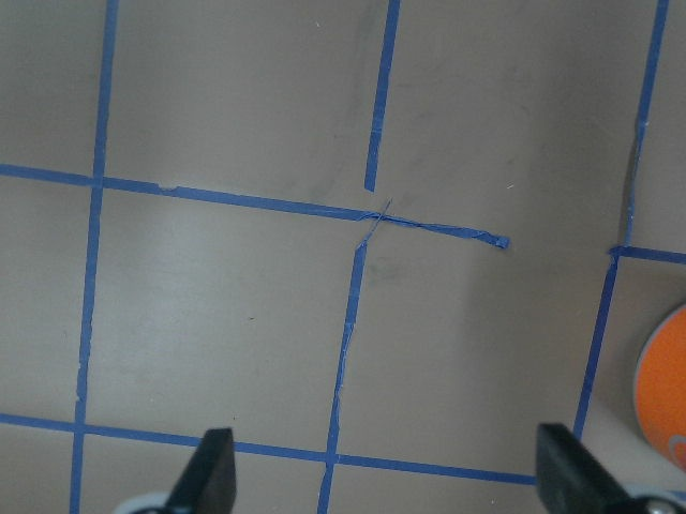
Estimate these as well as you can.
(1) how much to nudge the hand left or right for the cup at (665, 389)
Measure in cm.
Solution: I'd say 26.3 cm right.
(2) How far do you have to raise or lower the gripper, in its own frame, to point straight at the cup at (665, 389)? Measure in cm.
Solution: The gripper should go 8.3 cm down.
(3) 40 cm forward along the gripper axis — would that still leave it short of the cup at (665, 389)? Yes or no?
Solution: no
